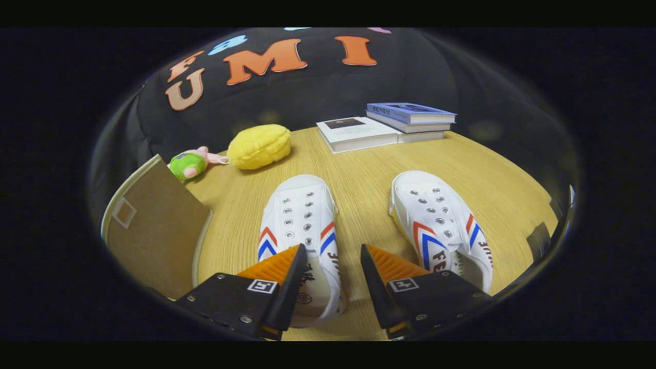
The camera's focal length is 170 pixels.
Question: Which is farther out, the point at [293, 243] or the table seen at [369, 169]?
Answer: The table seen at [369, 169]

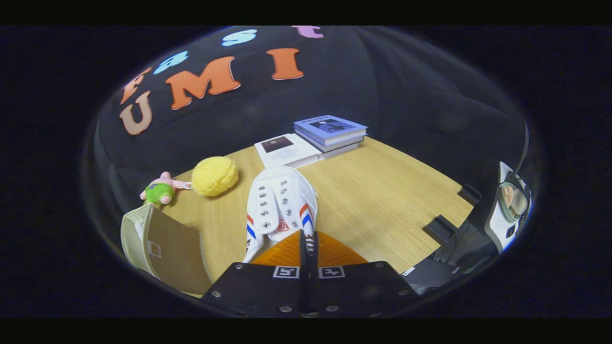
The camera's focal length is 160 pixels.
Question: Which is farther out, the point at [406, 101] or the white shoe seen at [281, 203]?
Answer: The point at [406, 101]

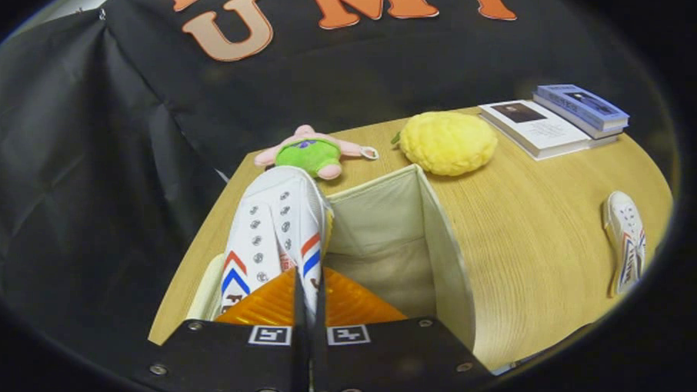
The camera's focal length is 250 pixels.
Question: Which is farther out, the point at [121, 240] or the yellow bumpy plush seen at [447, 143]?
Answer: The point at [121, 240]

